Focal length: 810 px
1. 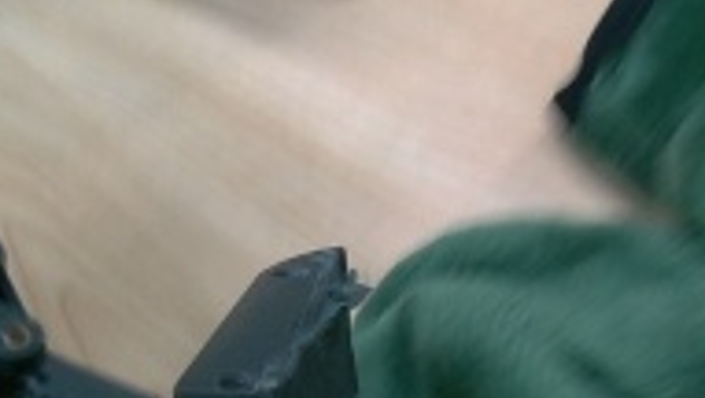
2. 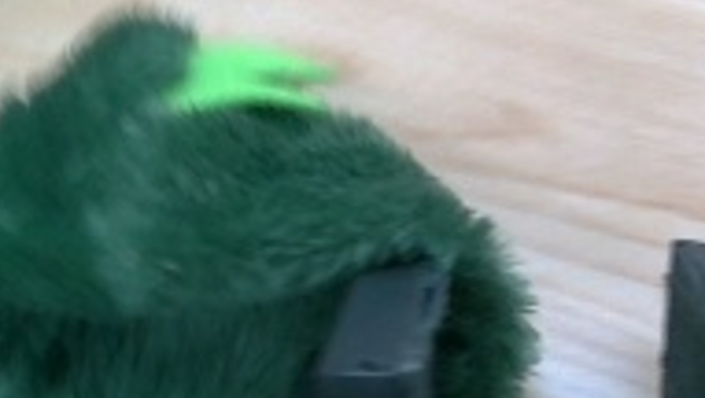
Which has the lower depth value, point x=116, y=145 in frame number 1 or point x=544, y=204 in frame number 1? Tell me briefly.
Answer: Point x=544, y=204 in frame number 1 is the nearer one.
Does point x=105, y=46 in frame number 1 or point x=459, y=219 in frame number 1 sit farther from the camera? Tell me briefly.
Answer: Point x=105, y=46 in frame number 1, it's more distant.
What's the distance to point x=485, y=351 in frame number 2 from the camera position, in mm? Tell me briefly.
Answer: 93 millimetres from the camera.
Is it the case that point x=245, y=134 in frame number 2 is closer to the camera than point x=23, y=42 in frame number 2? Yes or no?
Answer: Yes
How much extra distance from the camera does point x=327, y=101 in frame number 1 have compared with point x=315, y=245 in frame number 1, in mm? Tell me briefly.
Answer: Point x=327, y=101 in frame number 1 sits 44 millimetres further back.
